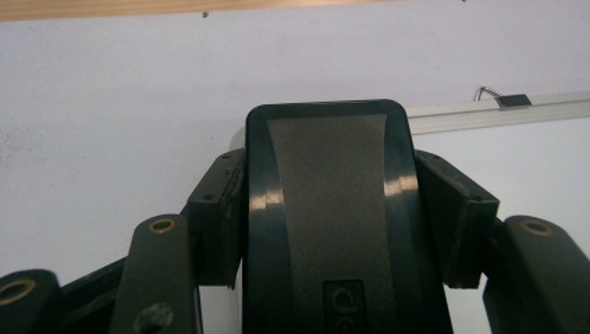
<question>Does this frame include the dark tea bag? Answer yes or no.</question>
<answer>No.</answer>
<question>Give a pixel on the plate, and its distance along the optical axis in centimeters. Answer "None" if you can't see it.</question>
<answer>None</answer>
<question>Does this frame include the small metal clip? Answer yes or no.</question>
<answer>Yes.</answer>
